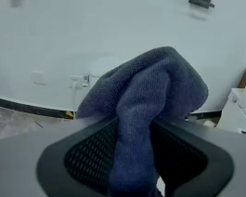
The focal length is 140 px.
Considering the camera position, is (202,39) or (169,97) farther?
(202,39)

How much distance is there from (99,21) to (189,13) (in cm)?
56.5

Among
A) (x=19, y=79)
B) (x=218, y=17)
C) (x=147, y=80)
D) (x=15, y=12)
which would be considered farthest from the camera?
(x=19, y=79)

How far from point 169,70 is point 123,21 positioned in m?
0.718

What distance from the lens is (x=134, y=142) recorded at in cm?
11.6

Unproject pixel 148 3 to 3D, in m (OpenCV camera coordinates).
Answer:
(0.140, -0.522, 0.645)

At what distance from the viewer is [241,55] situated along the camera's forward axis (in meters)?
0.969

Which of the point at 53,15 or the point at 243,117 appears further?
the point at 243,117

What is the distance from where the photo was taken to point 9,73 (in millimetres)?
842

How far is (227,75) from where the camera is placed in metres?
1.081

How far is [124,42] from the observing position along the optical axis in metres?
0.785

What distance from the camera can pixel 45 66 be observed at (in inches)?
32.82

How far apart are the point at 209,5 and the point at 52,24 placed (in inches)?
37.60

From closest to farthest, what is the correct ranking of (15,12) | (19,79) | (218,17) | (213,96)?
(15,12), (218,17), (19,79), (213,96)

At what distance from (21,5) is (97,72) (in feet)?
2.006

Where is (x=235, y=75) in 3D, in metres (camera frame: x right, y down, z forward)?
(1.058, -0.142, 1.104)

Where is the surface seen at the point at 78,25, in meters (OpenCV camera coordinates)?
(-0.260, -0.393, 0.692)

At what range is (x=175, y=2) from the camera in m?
0.651

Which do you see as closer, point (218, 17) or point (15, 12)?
point (15, 12)

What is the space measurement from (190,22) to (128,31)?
420mm

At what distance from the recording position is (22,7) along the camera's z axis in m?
0.580

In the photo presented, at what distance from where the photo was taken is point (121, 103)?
0.112 m

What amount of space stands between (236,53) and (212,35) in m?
0.361
